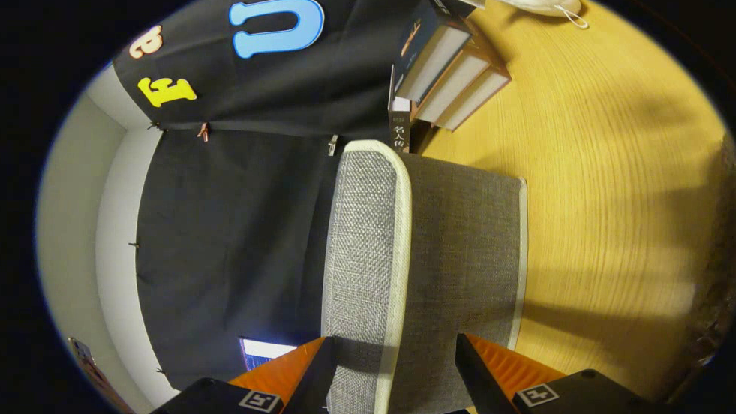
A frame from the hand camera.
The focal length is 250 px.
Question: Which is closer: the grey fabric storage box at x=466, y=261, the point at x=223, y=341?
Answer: the grey fabric storage box at x=466, y=261

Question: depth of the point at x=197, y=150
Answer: 40.2 inches

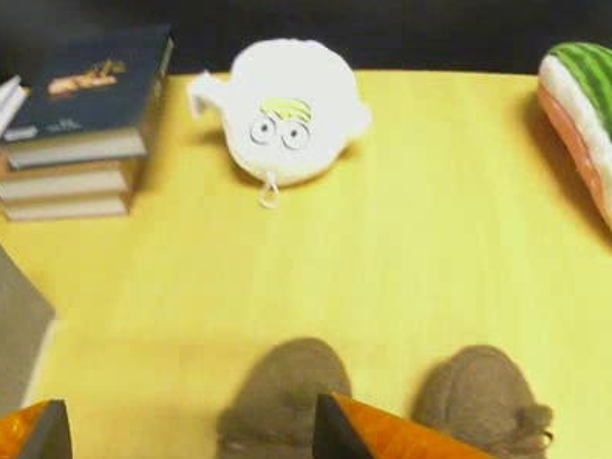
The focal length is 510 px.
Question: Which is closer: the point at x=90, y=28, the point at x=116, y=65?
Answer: the point at x=116, y=65

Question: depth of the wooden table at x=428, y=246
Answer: 18.6 inches

